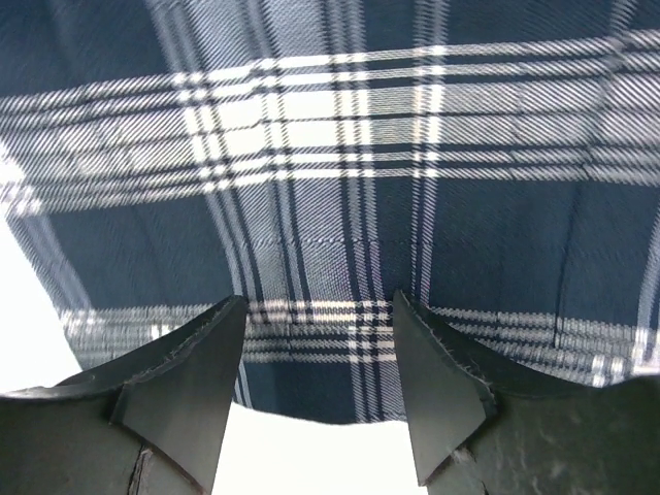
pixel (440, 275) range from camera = 142mm.
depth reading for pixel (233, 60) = 124mm.
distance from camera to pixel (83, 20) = 124mm.
